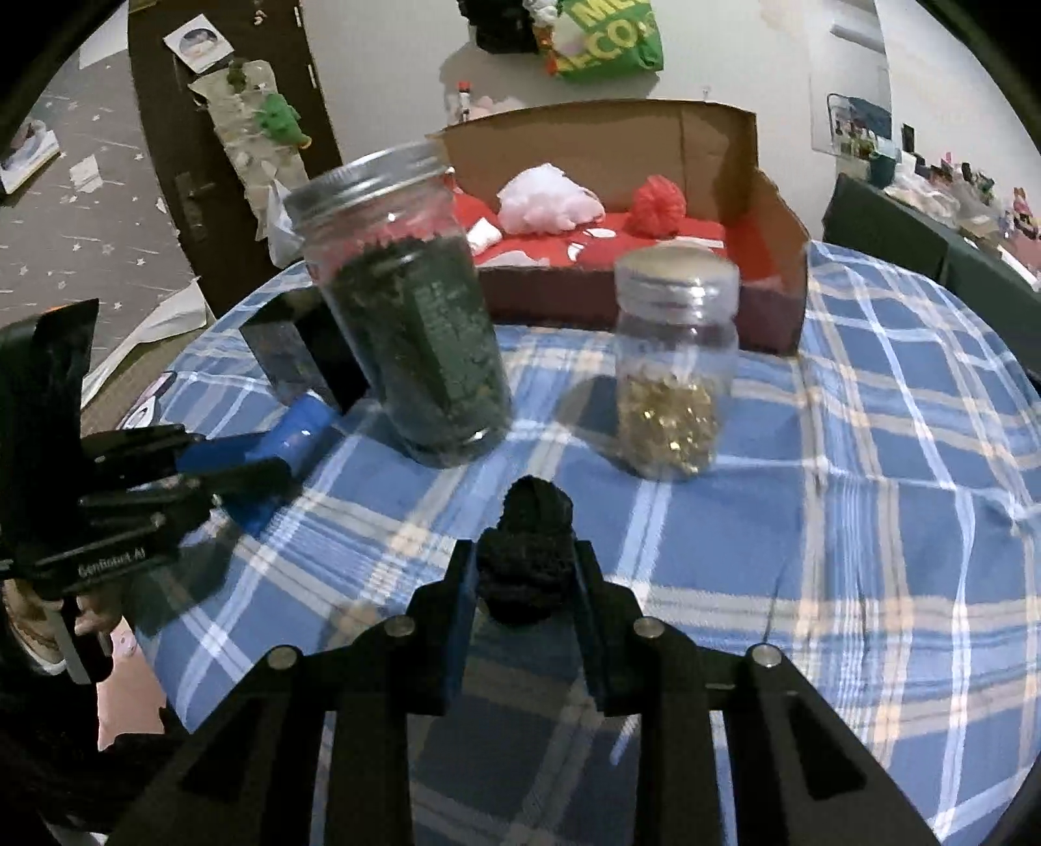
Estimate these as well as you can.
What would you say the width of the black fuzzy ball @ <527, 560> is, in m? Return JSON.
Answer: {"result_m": 0.028}
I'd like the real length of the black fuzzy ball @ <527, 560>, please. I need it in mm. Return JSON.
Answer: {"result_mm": 47}
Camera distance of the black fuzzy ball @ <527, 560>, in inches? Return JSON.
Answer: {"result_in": 4.3}
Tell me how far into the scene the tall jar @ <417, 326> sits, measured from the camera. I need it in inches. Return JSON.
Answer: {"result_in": 4.9}
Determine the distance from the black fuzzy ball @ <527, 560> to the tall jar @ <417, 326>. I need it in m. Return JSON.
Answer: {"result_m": 0.082}
